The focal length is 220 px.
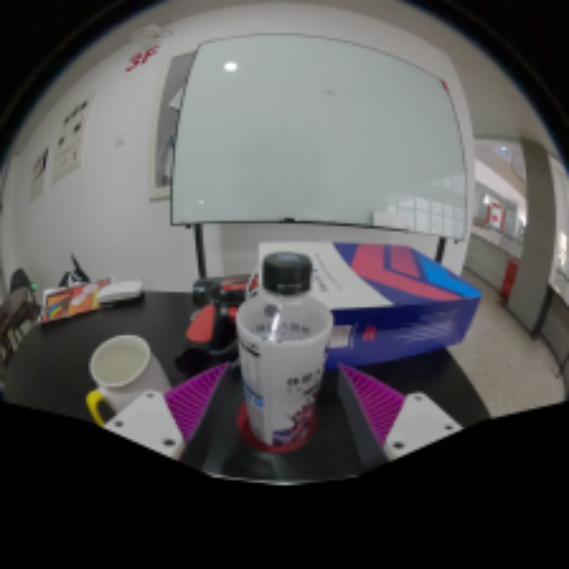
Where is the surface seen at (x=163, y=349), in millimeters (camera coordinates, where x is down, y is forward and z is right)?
(106, 311, -197)

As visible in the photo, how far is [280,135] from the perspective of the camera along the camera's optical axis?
0.613 metres

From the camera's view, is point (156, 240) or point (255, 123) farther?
point (156, 240)

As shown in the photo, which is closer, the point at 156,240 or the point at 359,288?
the point at 359,288

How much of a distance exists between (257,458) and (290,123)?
83.3cm

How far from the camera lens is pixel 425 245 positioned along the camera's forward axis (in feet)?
3.952

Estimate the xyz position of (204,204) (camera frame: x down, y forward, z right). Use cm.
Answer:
(-26.6, 68.0, -27.0)

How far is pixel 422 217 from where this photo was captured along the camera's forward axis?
0.715 meters

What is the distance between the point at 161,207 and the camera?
1.069 meters

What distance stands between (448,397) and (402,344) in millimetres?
124

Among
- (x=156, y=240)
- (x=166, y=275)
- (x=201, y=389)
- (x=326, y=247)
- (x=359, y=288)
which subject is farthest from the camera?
(x=166, y=275)

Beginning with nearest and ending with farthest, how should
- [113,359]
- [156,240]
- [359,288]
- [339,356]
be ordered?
[113,359] < [339,356] < [359,288] < [156,240]

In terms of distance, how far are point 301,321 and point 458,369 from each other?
0.347 m

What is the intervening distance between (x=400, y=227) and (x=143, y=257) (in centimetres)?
139.2

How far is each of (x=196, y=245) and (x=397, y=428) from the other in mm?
910

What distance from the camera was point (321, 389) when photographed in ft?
0.871

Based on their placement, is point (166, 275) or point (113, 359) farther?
point (166, 275)

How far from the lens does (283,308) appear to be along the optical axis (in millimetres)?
134

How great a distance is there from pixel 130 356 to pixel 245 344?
0.172 meters

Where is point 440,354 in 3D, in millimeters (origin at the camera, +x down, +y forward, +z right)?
(128, 313, 282)

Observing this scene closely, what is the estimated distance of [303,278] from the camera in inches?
4.92

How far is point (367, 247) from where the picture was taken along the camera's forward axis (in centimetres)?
51.4

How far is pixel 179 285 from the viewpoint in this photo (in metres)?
1.287
